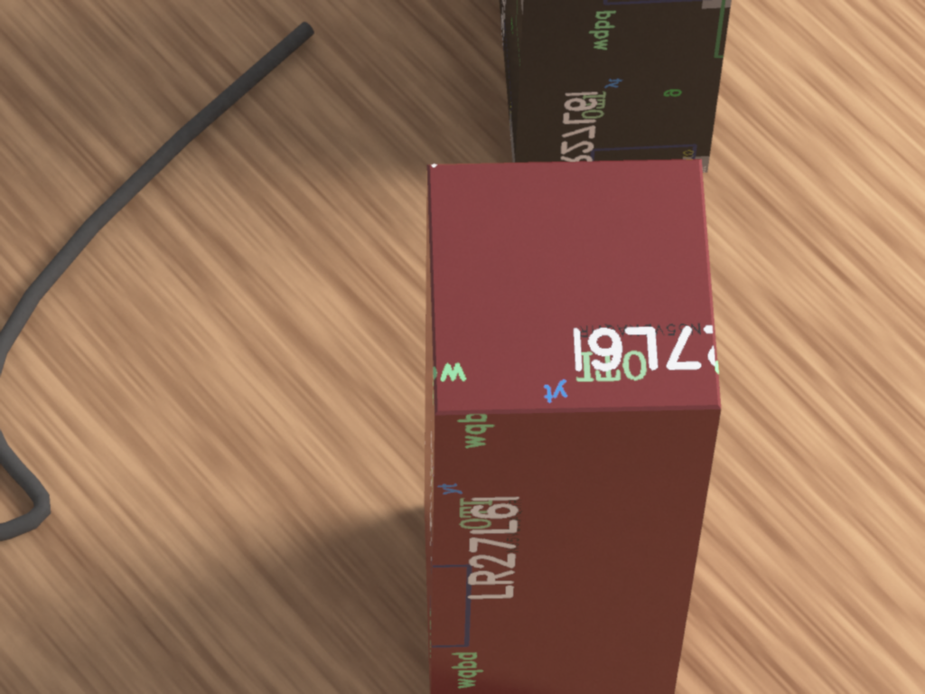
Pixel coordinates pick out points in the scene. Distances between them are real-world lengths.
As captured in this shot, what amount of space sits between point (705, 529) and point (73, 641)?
0.192m

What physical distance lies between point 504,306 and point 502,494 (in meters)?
0.053

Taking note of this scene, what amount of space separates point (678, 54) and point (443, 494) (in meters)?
0.220

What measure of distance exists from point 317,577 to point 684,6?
0.202 m

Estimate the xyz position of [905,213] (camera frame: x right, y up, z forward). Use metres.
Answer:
(0.141, 0.043, 1.079)

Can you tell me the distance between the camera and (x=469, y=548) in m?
0.888

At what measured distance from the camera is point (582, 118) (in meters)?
1.053

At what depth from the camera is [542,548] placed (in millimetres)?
890

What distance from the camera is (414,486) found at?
3.372 feet

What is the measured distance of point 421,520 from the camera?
102.2cm

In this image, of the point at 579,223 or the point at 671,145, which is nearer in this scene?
the point at 579,223

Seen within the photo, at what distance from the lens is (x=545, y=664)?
953mm

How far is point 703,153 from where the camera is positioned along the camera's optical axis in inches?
42.32

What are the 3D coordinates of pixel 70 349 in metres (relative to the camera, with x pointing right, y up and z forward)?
(-0.122, -0.001, 1.050)

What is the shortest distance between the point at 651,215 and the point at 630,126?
0.209 m

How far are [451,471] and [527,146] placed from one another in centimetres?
23.6

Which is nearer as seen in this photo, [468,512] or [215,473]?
[468,512]

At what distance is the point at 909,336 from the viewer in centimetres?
105.6

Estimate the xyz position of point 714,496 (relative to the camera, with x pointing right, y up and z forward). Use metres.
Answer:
(0.077, -0.045, 1.027)

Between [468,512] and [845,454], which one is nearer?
[468,512]

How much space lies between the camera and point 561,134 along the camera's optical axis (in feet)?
3.478
